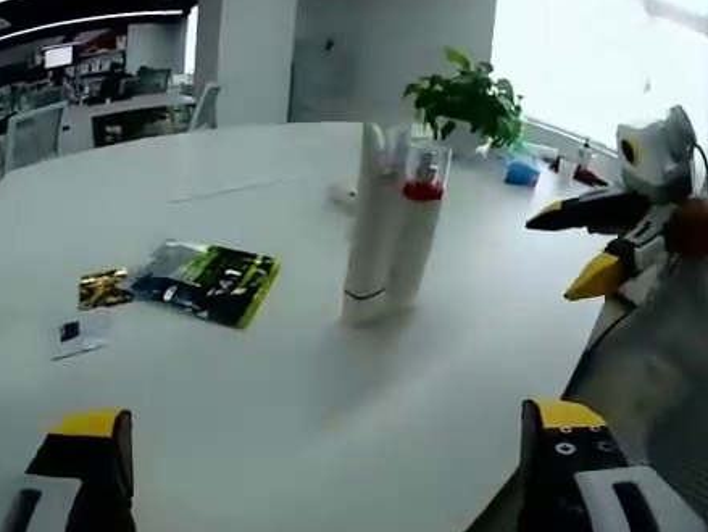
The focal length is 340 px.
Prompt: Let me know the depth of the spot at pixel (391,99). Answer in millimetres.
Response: The depth is 2852 millimeters.

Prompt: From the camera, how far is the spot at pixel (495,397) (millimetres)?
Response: About 258 millimeters from the camera.

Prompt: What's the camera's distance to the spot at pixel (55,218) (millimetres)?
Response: Somewhere near 406 millimeters.

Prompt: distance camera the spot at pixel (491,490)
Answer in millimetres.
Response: I'd estimate 184 millimeters.

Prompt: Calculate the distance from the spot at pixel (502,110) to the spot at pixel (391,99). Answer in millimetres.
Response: Roughly 2233 millimeters in a straight line.

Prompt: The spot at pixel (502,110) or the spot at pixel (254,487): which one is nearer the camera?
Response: It's the spot at pixel (254,487).

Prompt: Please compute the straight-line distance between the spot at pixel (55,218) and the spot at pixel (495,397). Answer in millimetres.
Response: approx 665 millimeters

